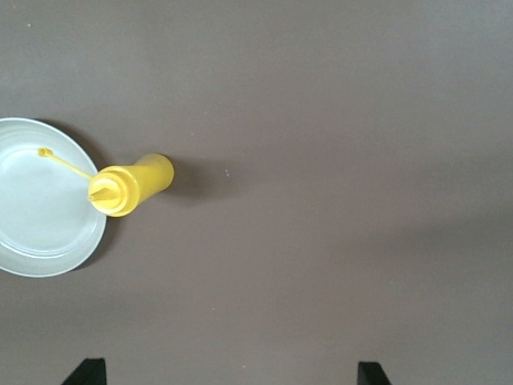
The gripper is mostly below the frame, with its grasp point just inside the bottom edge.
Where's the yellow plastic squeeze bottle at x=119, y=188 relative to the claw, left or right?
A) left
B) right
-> A
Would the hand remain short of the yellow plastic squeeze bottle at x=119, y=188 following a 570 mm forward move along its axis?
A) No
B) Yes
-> A
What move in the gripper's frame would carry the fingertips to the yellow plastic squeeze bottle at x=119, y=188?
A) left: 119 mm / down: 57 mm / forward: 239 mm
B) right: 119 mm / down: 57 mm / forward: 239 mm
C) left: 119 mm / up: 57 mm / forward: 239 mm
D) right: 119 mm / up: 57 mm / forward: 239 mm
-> C
